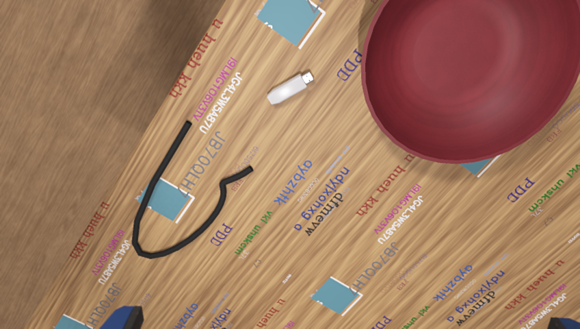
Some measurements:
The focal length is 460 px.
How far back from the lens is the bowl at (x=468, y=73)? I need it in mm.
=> 358 mm
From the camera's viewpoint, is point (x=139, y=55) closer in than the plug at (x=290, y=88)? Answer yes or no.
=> no
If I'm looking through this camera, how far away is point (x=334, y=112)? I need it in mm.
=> 375 mm
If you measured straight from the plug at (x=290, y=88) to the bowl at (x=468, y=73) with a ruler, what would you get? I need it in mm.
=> 138 mm
